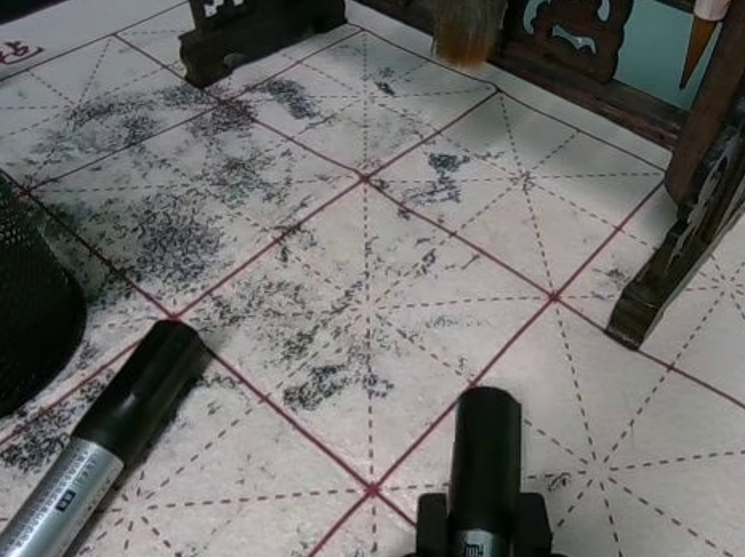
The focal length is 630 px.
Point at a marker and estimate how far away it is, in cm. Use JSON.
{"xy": [128, 413], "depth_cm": 18.7}
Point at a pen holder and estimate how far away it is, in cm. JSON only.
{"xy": [12, 301], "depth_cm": 19.1}
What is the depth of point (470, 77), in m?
0.336
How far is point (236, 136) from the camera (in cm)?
29.7
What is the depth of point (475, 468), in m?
0.164
